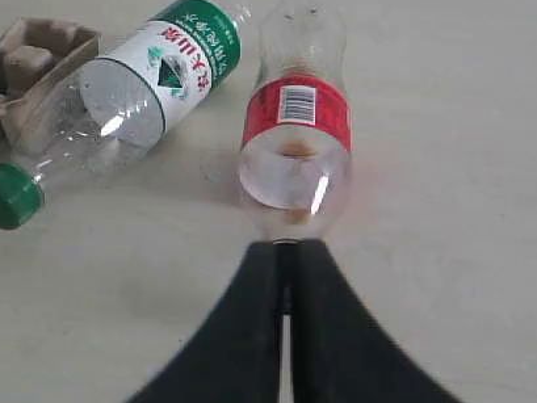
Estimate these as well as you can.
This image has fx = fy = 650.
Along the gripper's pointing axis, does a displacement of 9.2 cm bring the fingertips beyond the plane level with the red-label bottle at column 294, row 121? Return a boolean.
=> False
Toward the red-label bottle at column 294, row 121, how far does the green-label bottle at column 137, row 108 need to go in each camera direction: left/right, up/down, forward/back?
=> Right: 8.9 cm, down: 0.7 cm, back: 3.6 cm.
